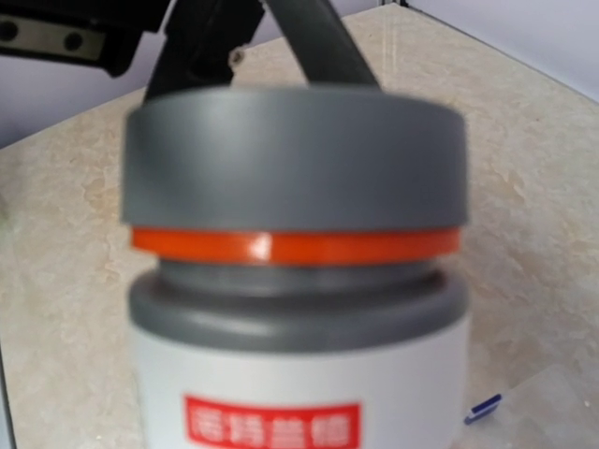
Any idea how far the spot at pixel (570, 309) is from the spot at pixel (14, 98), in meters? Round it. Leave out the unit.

0.72

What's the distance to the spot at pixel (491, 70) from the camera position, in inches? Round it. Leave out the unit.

24

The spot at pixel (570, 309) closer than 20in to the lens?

yes

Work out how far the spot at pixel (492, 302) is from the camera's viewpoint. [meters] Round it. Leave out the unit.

0.36

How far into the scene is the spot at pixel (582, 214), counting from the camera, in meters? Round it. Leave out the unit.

0.41

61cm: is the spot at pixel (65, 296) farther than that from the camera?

no

